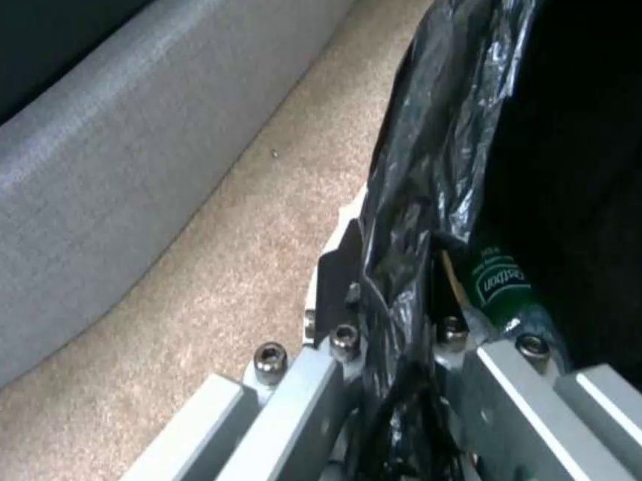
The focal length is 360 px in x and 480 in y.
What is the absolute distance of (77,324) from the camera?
1.315 ft

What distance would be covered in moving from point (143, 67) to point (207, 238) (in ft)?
0.544

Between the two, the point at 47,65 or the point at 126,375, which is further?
the point at 126,375

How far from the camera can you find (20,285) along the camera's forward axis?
33.4cm

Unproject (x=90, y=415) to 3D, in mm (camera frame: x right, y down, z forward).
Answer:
(-238, 136, 369)

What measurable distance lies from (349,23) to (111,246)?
42.5 centimetres

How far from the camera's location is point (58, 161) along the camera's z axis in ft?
1.007

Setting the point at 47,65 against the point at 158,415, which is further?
the point at 158,415

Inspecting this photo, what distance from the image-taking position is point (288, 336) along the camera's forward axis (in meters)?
0.385

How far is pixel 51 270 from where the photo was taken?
347mm

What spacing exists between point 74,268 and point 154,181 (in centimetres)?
10.2

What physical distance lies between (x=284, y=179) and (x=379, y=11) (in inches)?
11.07

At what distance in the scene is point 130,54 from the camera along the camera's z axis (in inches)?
12.82

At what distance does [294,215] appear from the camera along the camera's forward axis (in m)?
0.451

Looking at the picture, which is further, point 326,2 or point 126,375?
point 326,2

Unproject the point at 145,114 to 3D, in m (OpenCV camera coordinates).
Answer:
(-0.171, -0.092, 0.354)

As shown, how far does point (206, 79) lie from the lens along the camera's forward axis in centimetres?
40.0

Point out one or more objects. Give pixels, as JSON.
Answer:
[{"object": "green-labelled bottle", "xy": [503, 291]}, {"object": "bag", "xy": [422, 203]}]
